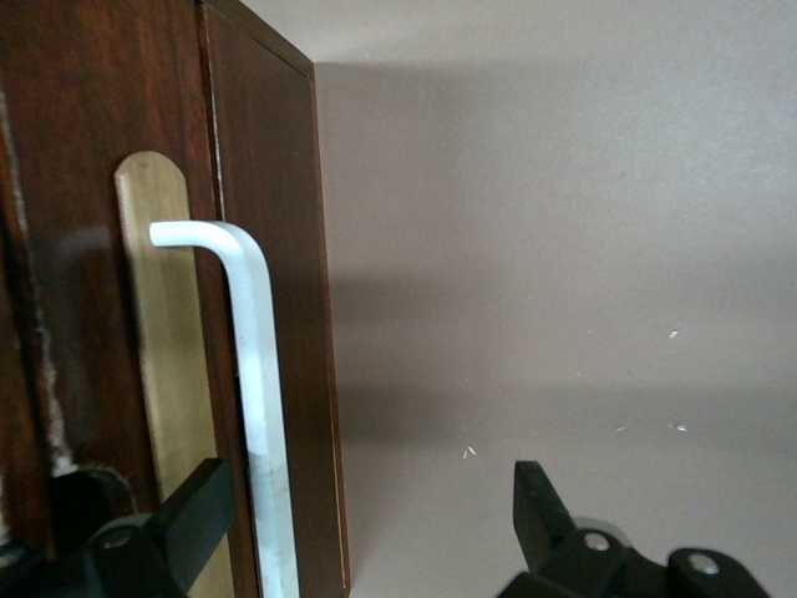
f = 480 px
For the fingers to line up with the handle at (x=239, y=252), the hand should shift 37 millimeters to the left.
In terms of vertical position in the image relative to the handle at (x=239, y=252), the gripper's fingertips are further down.
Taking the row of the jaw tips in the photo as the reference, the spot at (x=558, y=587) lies below it.
